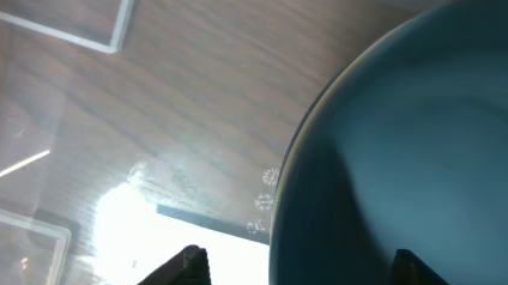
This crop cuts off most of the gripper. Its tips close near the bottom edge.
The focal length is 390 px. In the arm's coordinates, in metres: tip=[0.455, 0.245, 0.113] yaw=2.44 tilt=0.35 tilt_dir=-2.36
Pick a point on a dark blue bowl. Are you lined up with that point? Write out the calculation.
Dark blue bowl: at (485, 152)
Going straight down, the gripper lands at: (288, 184)
Error right in the picture ≈ 0.103 m
Error up in the picture ≈ 0.019 m
Picture right, in the arm's axes = (cos(yaw), sin(yaw)) = (cos(2.44), sin(2.44)) = (-0.764, 0.645)
Picture up, in the arm's axes = (-sin(yaw), cos(yaw)) = (-0.645, -0.764)
Move = error right * picture right + error up * picture up = 0.103 * (-0.764, 0.645) + 0.019 * (-0.645, -0.764) = (-0.091, 0.052) m
New position = tip + move = (0.455, 0.245) + (-0.091, 0.052) = (0.364, 0.297) m
Length of the move = sqrt((-0.091)^2 + 0.052^2) = 0.105 m
Lined up (within 0.02 m)? 0.105 >= 0.02, so no
